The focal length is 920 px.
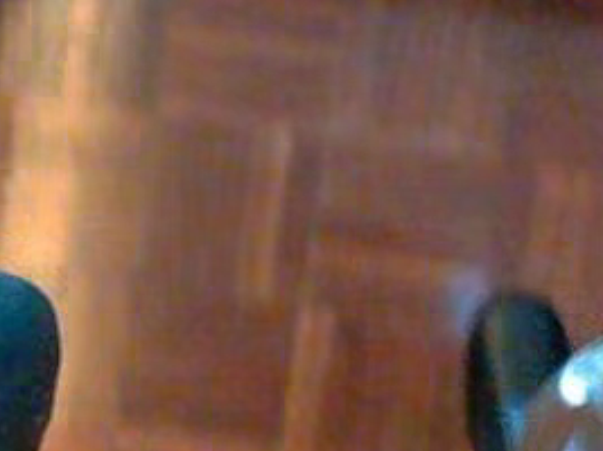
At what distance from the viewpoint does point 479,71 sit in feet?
2.131

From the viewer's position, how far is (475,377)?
2.042ft

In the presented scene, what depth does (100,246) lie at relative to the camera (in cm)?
65.7

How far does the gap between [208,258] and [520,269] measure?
8.67 inches

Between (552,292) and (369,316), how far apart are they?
13.0 cm

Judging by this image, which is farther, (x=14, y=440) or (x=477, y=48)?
(x=477, y=48)

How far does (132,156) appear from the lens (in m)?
0.658

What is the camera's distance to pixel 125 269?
65.6 cm

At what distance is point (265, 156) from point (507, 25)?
19.2cm

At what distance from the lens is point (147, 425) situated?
652 millimetres

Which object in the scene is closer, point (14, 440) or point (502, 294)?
point (14, 440)

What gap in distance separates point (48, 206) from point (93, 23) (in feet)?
0.442

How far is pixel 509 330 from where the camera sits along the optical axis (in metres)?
0.618

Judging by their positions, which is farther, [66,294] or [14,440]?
[66,294]

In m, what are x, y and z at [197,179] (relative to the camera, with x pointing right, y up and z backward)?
(-0.074, 0.032, -0.655)

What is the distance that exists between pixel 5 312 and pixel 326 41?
58.2 centimetres

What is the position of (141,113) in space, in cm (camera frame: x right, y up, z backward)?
(-11.5, 7.9, -65.9)

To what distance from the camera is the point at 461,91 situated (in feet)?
2.133

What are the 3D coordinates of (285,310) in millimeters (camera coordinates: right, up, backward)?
(-12, -61, -649)

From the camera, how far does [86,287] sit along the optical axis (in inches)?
25.84

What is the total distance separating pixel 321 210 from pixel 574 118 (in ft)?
0.618
